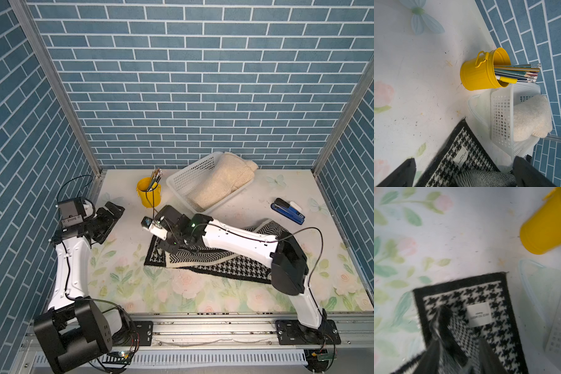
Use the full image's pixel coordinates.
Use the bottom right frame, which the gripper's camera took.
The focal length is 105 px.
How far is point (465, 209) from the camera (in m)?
0.26
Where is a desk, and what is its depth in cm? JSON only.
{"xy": [451, 235], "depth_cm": 24.8}
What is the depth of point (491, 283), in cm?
23.7
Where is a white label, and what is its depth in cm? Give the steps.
Pixel: (479, 314)
Edges: (467, 317), (490, 312)
Size in pixels = sqrt((490 - 467)^2 + (317 - 312)^2) = 24 px
Physical size ≈ 5.1 cm
Depth = focal length * physical size / size in pixels = 105 * 5.1 / 24 = 22.3 cm
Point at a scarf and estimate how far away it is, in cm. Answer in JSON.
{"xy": [491, 290], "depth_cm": 23.5}
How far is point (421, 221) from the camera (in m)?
0.24
